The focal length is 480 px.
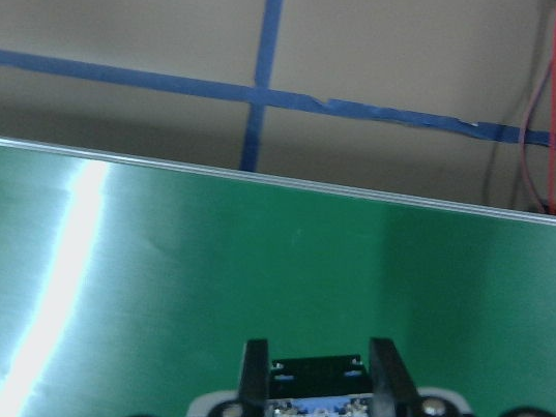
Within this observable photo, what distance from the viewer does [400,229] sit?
0.233 m

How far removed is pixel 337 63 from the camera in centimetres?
28.6

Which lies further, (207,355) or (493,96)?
(493,96)

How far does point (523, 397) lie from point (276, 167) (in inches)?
7.23

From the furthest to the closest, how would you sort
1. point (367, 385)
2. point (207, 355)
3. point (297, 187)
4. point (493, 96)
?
point (493, 96), point (207, 355), point (297, 187), point (367, 385)

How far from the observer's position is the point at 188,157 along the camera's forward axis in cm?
30.4

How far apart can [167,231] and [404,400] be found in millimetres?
156

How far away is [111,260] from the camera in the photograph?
0.246 metres

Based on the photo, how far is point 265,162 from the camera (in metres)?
0.301

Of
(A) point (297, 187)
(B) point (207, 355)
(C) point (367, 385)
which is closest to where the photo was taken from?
(C) point (367, 385)

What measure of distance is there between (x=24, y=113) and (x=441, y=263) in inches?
10.45

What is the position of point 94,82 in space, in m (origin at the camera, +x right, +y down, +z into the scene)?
(-0.114, -0.079, 0.298)

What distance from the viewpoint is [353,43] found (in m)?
0.283

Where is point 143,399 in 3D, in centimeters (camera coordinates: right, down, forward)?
(-7.1, 10.2, 26.0)

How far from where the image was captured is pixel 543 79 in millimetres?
280

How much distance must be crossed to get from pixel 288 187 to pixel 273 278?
1.85 inches

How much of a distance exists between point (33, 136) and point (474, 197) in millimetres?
281

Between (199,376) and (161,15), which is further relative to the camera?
(161,15)

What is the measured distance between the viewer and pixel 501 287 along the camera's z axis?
23.5cm

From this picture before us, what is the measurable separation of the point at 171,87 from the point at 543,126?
22.6 cm

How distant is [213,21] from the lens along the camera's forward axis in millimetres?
286

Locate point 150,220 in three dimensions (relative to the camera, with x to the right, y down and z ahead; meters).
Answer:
(-0.063, 0.006, 0.241)
